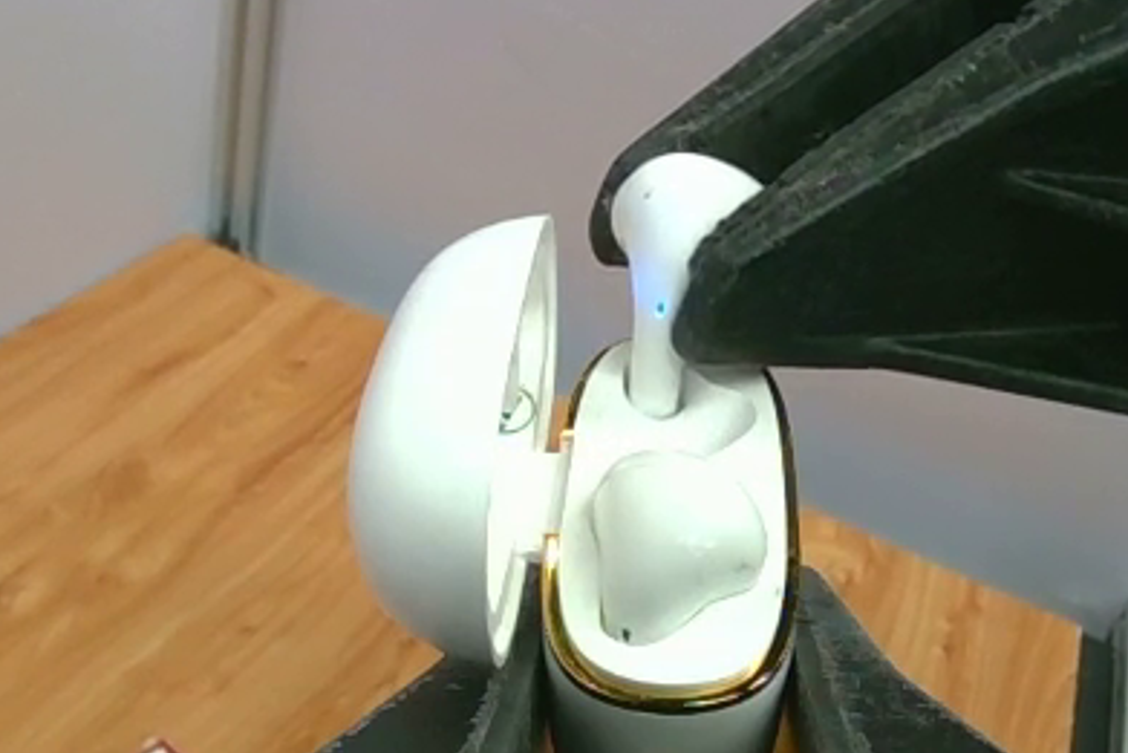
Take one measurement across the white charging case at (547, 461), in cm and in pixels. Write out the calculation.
Physical span ≈ 4.8 cm
Endpoints: (398, 308), (778, 699)
Span in pixels = √((778 - 398)² + (699 - 308)²) = 545 px
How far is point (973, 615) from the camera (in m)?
0.827
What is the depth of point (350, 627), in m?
0.673
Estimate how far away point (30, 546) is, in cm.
65.6
